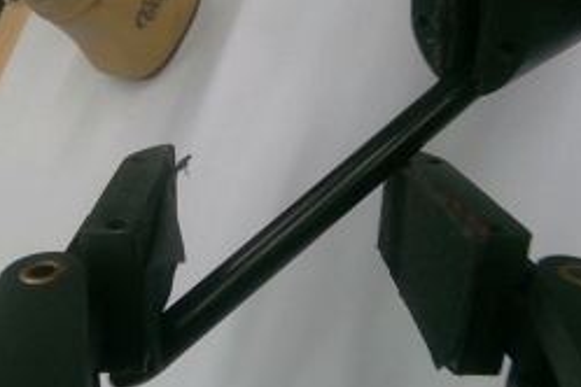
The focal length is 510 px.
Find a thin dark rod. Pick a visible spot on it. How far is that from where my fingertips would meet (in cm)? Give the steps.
Where the fingertips would meet: at (275, 195), depth: about 11.4 cm
Thin dark rod: at (309, 217), depth: about 7.9 cm
Forward = object depth - fingertip depth = 7.9 - 11.4 = -3.5 cm
Right of the fingertips: about 0.2 cm
Down from the fingertips: about 0.1 cm
Straight-line distance = sqrt(forward^2 + right^2 + down^2) = sqrt((-3.5)^2 + 0.2^2 + 0.1^2) = 3.5 cm
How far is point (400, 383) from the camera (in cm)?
17.3
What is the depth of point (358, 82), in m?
0.227
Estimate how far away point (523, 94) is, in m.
0.187
